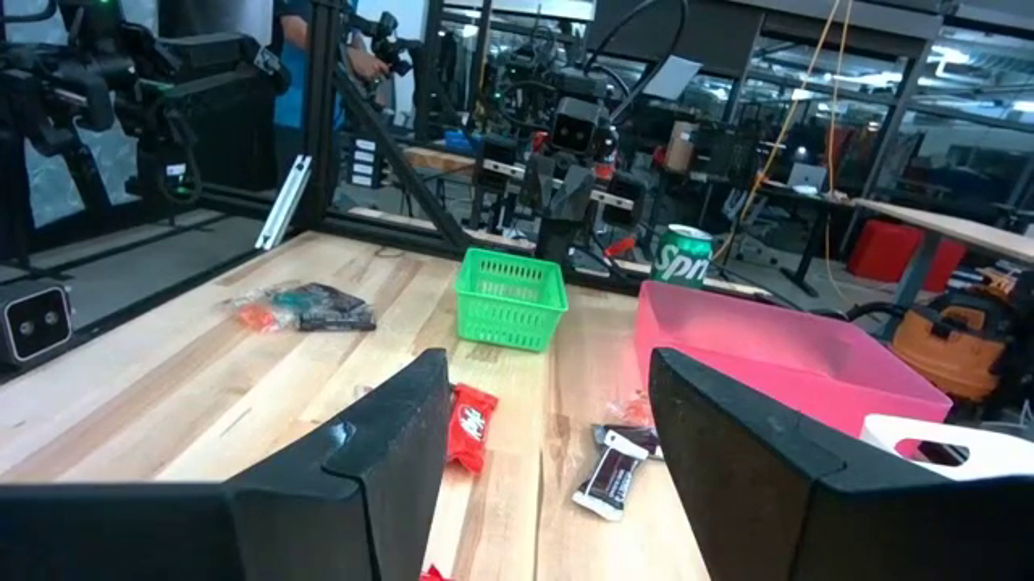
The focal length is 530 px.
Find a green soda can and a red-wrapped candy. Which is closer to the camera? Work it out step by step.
Green soda can: pixel (680, 265), depth ~ 62.7 cm
Red-wrapped candy: pixel (475, 404), depth ~ 40.9 cm
Comparison: 40.9 < 62.7
Closer: red-wrapped candy
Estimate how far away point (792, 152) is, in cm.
392.7
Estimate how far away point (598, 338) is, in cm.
60.0
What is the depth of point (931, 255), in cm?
298.3
